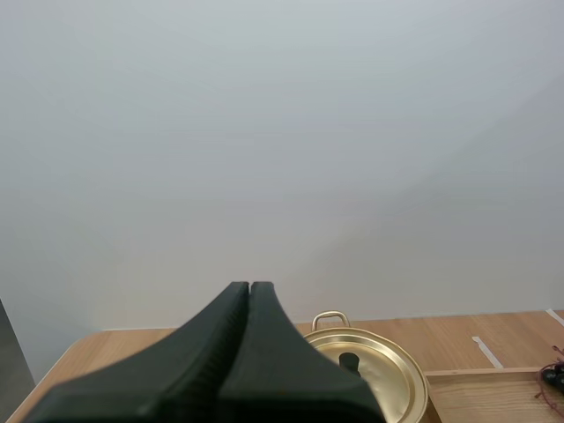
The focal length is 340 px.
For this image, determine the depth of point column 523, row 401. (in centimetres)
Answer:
Approximately 42.0 centimetres.
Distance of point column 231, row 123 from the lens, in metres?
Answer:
Approximately 0.484 metres.
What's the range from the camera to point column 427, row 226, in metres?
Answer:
Approximately 0.545 metres.
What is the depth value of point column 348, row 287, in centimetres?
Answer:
Approximately 57.9 centimetres.
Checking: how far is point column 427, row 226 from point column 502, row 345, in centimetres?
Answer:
Approximately 21.5 centimetres.
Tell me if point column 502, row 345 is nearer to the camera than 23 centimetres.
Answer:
Nope.
